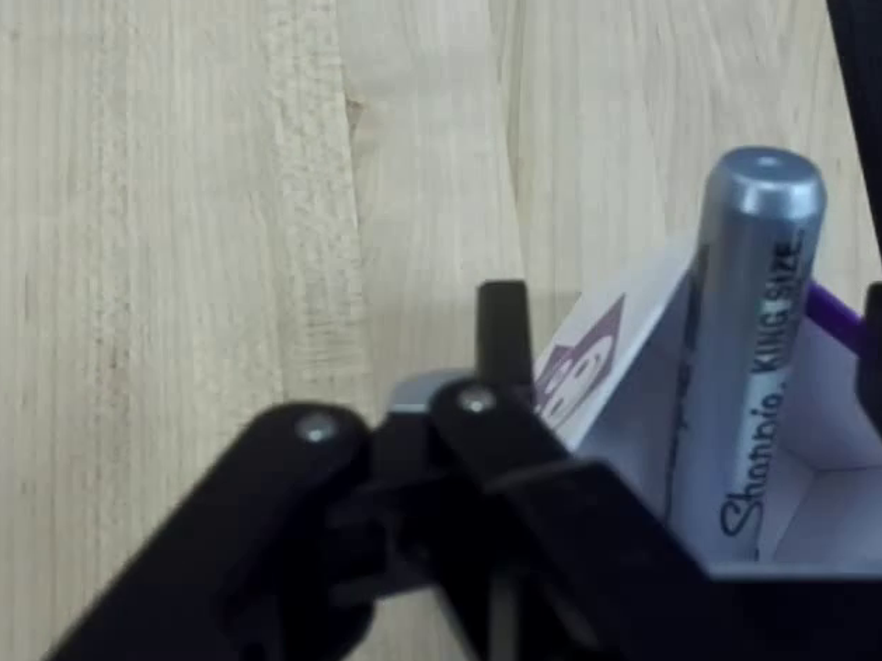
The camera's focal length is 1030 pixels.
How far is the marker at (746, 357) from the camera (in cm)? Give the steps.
Physical size: about 2.0 cm
Opposite edges: (682, 345), (790, 366)
Apparent size = sqrt((790 - 682)^2 + (366 - 345)^2) = 110 px
Distance from the camera = focal length * physical size / apparent size = 1030 * 2.0 / 110 = 18.7 cm
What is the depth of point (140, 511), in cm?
23.0
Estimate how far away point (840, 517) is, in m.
0.241
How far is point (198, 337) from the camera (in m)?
0.243
